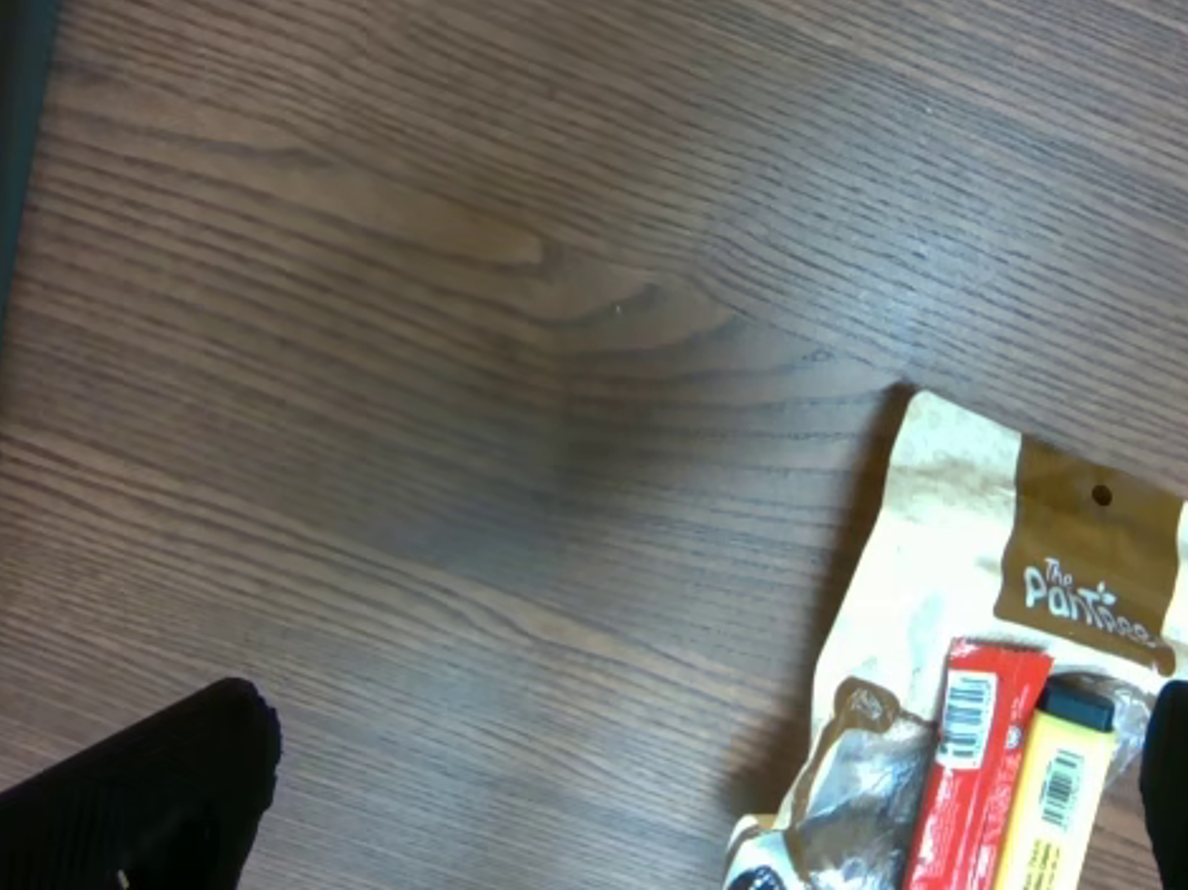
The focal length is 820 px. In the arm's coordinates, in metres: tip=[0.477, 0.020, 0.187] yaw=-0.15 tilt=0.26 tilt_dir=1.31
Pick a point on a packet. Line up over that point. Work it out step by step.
Packet: pixel (1035, 552)
Going straight down, the gripper lands at: (674, 425)
Gap right in the picture ≈ 0.117 m
Gap up in the picture ≈ -0.035 m
Picture right, in the arm's axes = (cos(yaw), sin(yaw)) = (cos(-0.15), sin(-0.15)) = (0.989, -0.149)
Picture up, in the arm's axes = (-sin(yaw), cos(yaw)) = (0.149, 0.989)
Move = gap right × picture right + gap up × picture up = 0.117 × (0.989, -0.149) + (-0.035) × (0.149, 0.989) = (0.110, -0.052) m
New position = tip + move = (0.477, 0.020) + (0.110, -0.052) = (0.587, -0.032) m
Length of the move = √(0.110² + (-0.052)²) = 0.122 m
Lined up before the move (within 0.02 m)? 0.122 ≥ 0.02, so no
